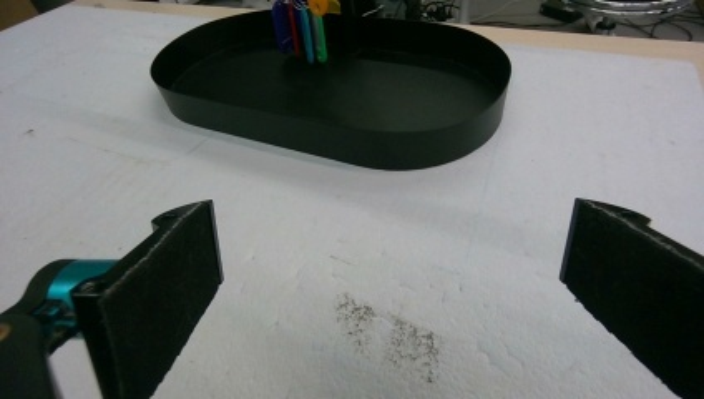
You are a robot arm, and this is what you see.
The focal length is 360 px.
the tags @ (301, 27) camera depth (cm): 31.3
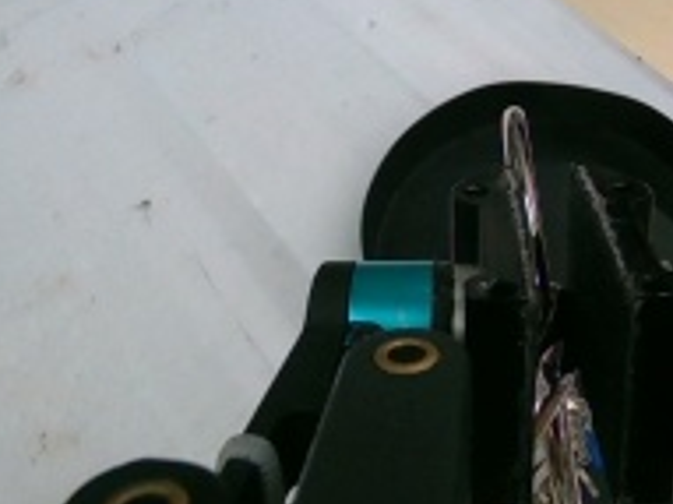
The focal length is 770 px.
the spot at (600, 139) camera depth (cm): 35.1
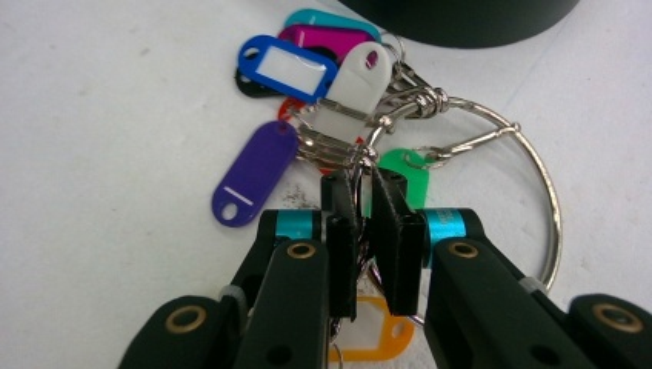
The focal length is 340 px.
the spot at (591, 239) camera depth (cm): 13.3
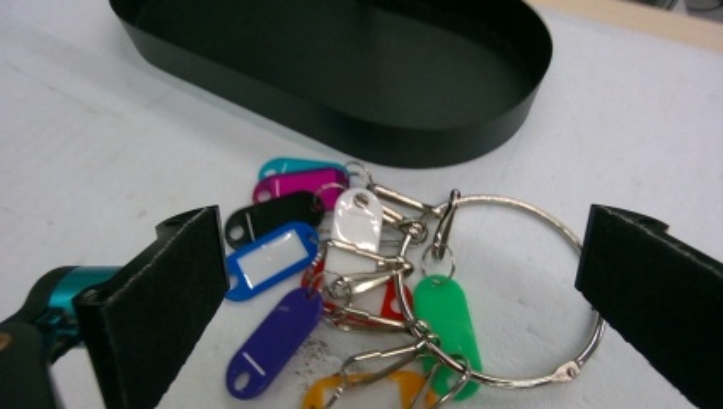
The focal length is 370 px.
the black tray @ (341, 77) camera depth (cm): 23.6
